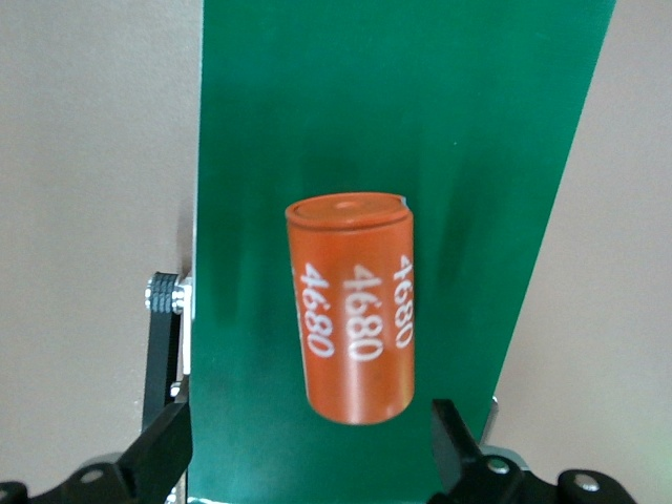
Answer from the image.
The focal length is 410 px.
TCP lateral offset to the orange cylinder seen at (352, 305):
Right by 0.6 in
